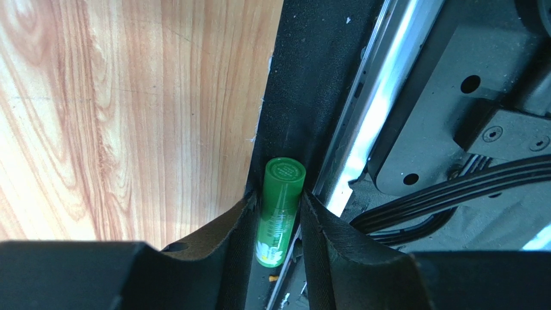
**Question:** Ranking the green tube and the rail by distance from the camera, which comes out farther?
**Answer:** the green tube

**Question:** Would the green tube make it through a 3 centimetres-wide passage?
**Answer:** yes

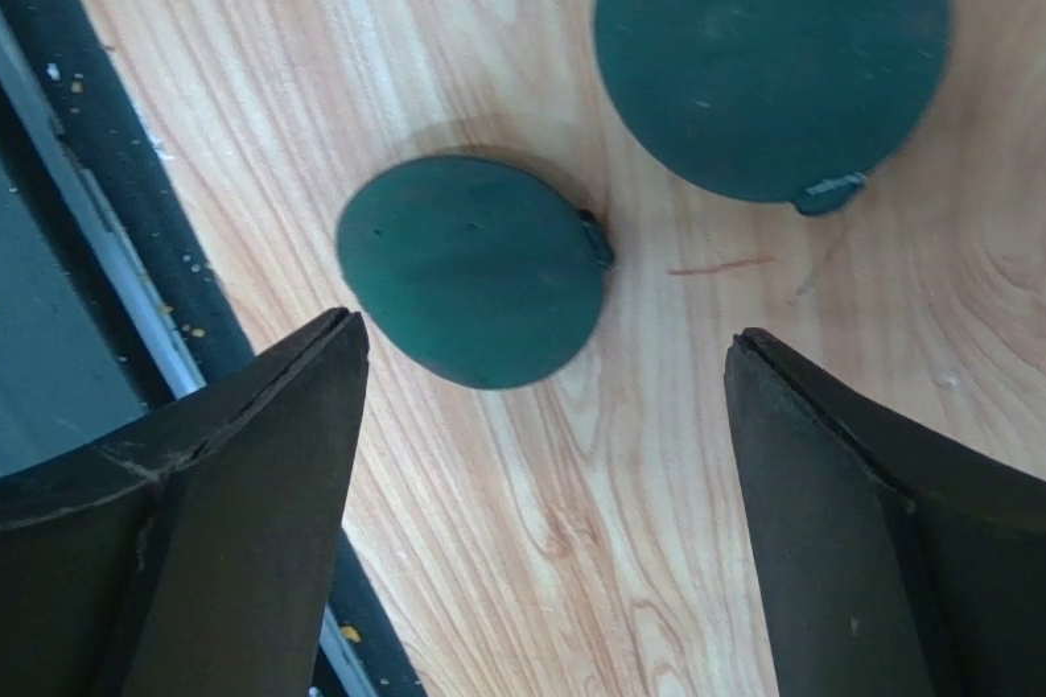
**Question:** Ranking the small dark green disc at (473, 268) and the bigger dark green disc at (771, 23) by distance from the camera, which comes out farther?
**Answer:** the small dark green disc

**Question:** Would the small dark green disc at (473, 268) make it through a 4 centimetres-wide passage?
**Answer:** no

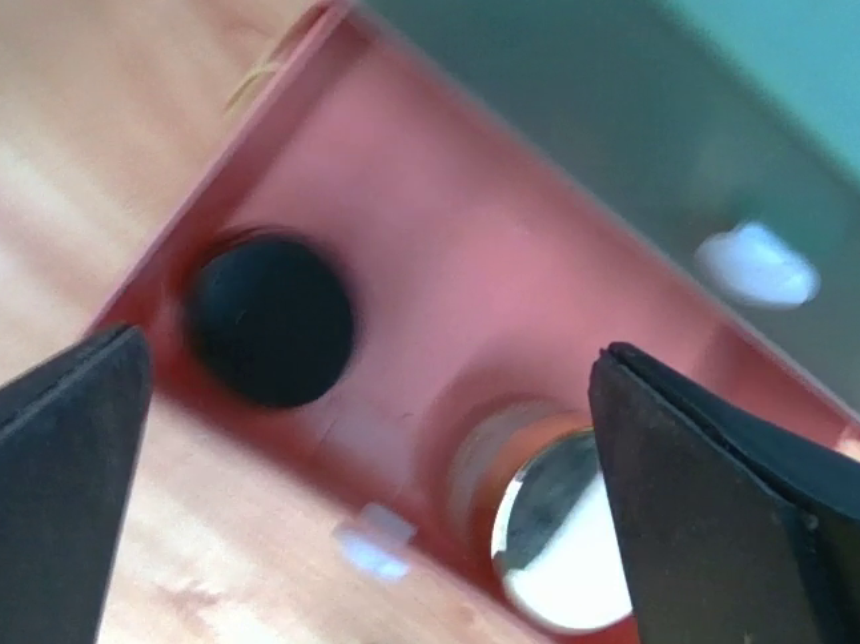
**Question:** Would the black jar make it through a 2.4 centimetres-wide passage?
**Answer:** no

